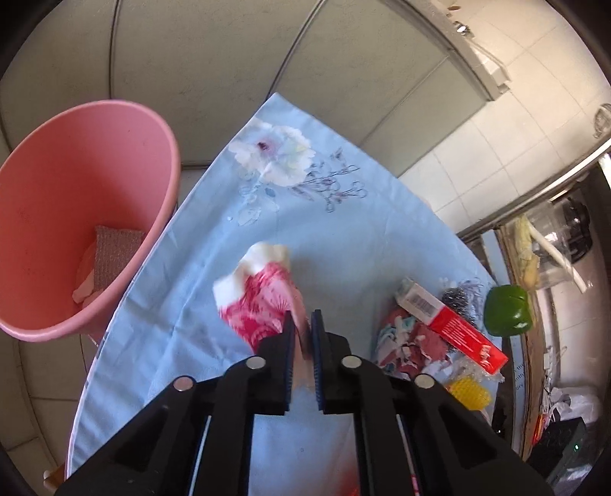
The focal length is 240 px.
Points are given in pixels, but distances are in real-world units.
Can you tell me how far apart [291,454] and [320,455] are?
0.02 m

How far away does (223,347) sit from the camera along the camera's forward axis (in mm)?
130

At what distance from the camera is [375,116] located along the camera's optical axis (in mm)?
630

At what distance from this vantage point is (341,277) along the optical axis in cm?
19.0

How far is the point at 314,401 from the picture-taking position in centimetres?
14.3

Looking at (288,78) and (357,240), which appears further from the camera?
(288,78)

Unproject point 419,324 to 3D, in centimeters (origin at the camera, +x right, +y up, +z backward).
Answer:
(8.9, -5.1, -16.0)

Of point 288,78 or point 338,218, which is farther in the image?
point 288,78

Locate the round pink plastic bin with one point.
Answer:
(96, 160)

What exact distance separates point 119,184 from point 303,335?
29.0 centimetres

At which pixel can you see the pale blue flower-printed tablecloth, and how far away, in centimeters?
(306, 214), 19.6 centimeters

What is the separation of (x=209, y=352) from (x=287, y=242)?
0.10 meters

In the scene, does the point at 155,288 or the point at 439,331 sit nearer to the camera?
the point at 155,288

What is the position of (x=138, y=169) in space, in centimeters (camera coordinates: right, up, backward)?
(-18.3, 9.9, -19.9)

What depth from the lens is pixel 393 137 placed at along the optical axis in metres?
0.75

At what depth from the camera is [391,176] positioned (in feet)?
0.85

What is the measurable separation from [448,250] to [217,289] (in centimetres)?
29.0

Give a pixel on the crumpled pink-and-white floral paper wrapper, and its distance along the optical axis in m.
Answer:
(256, 298), 0.124 m

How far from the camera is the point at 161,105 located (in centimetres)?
39.0

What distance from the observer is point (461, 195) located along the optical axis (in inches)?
31.18
